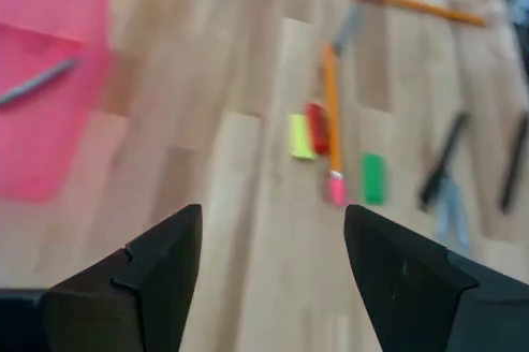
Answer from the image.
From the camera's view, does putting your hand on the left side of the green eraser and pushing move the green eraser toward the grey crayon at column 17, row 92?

no

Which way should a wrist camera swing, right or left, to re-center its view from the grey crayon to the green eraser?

right

